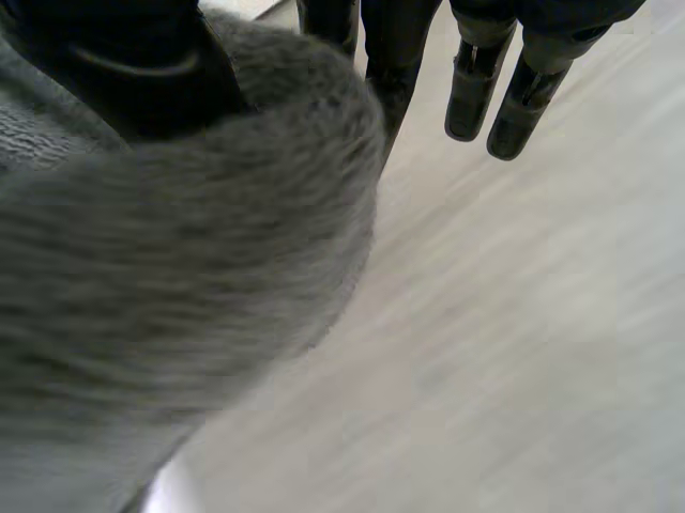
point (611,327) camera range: 20.4 in
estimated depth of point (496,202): 23.3 in
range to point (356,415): 21.9 in
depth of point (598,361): 20.0 in
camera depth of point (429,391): 21.4 in
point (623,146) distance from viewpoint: 21.5 in
